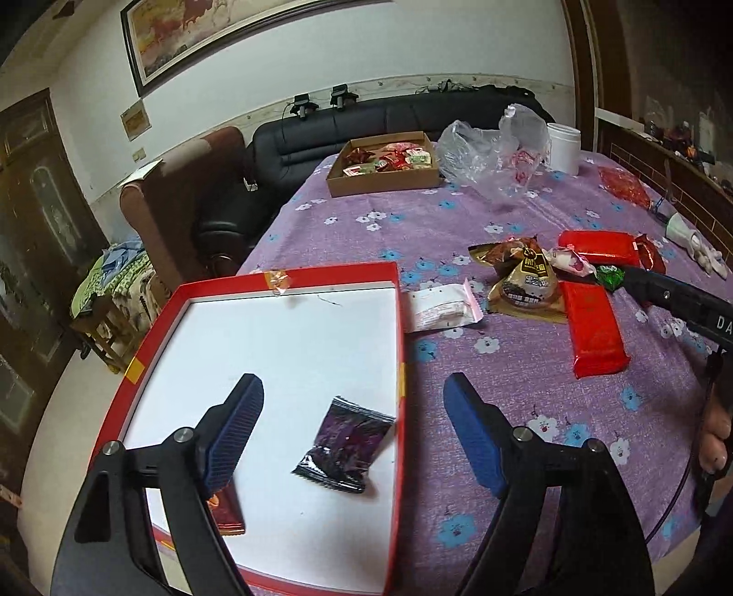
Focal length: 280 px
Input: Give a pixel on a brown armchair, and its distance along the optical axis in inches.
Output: (179, 215), 43.6 inches
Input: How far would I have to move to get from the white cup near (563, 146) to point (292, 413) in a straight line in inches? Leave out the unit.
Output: 25.8
